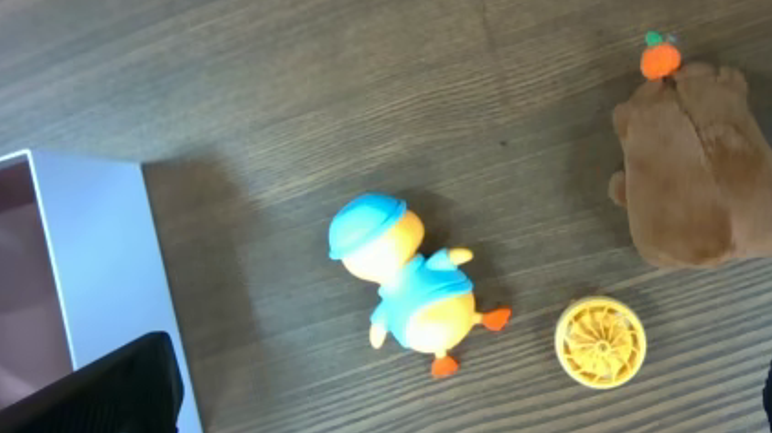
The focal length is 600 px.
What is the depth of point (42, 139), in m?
0.421
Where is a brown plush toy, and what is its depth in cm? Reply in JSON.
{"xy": [699, 187], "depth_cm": 28.4}
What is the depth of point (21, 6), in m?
0.436
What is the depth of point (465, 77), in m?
0.391
